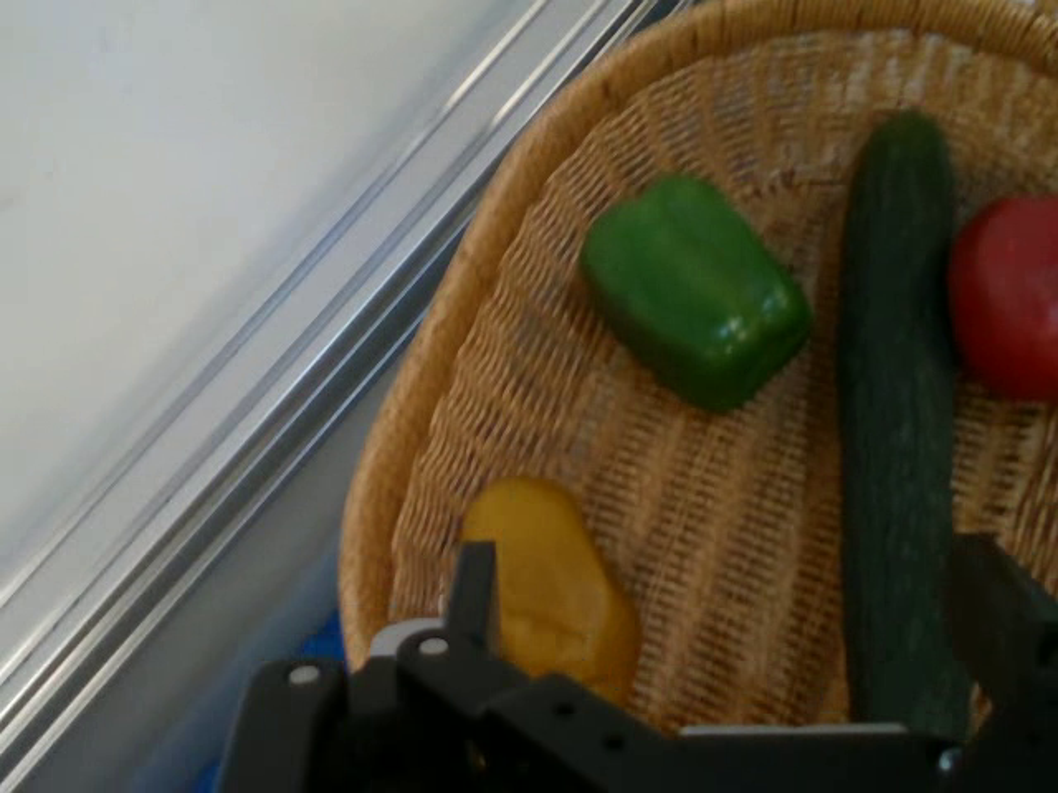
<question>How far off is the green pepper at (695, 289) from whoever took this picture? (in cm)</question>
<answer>That's 36.1 cm.</answer>
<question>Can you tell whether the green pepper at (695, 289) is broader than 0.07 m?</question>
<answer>yes</answer>
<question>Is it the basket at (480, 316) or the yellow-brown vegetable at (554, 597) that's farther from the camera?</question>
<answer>The basket is farther.</answer>
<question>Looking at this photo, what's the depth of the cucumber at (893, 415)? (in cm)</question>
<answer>33.9 cm or so.</answer>
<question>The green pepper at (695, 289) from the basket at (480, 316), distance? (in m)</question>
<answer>Somewhere around 0.086 m.</answer>
